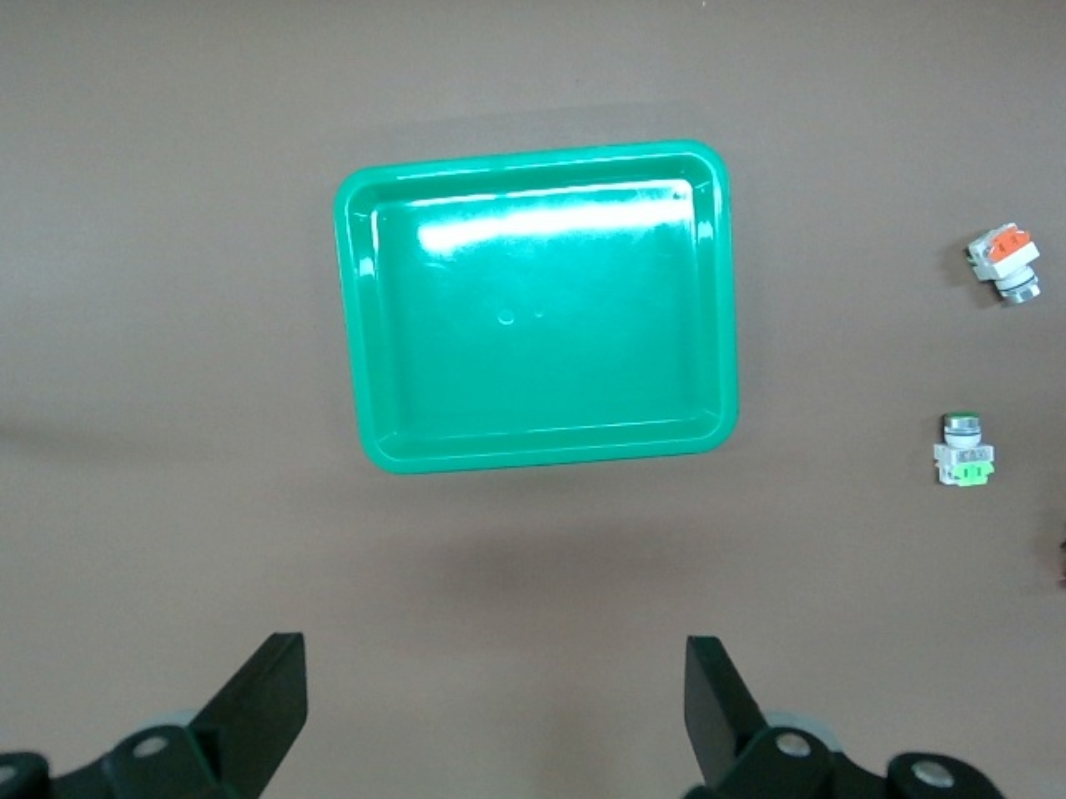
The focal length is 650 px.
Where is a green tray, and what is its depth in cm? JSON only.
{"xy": [538, 298], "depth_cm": 57.2}
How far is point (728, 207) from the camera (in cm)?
53.0
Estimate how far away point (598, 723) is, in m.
0.63
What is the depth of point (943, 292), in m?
0.56
